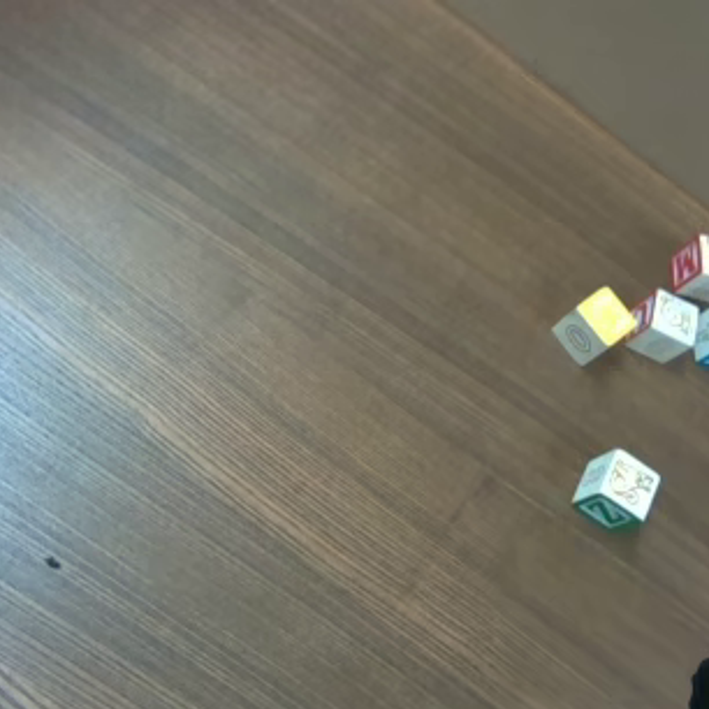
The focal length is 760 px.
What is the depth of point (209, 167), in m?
0.437
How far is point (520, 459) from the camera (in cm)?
42.7
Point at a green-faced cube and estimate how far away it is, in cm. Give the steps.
Location: (622, 483)
Edge pixels: (583, 473), (650, 506)
Size in the image = sqrt((650 - 583)**2 + (506 - 473)**2) = 75 px
Real size ~ 3.9 cm
Distance = focal length * real size / size in the image = 760 * 3.9 / 75 = 39.5 cm
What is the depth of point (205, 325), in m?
0.402
